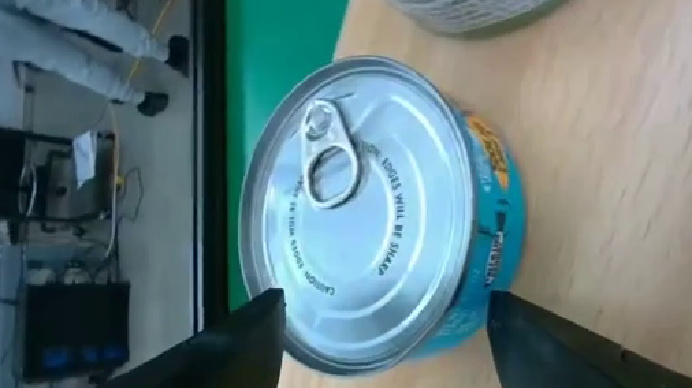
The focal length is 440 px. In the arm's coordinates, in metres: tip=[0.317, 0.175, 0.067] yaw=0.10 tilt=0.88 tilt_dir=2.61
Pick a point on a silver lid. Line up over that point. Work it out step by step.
Silver lid: at (357, 230)
Spot straight below the gripper: (392, 305)
Offset right in the image ~ -0.006 m
Offset up in the image ~ 0.019 m
Image right, in the arm's axes = (cos(yaw), sin(yaw)) = (cos(0.10), sin(0.10)) = (0.995, 0.100)
Image up, in the arm's axes = (-sin(yaw), cos(yaw)) = (-0.100, 0.995)
Move = offset right * image right + offset up * image up = -0.006 * (0.995, 0.100) + 0.019 * (-0.100, 0.995) = (-0.008, 0.018) m
Target = tip + move = (0.317, 0.175) + (-0.008, 0.018) = (0.309, 0.193) m
Distance to move = sqrt((-0.008)**2 + 0.018**2) = 0.01970 m
Lined up to begin with (within 0.02 m)? 0.01970 < 0.02, so yes
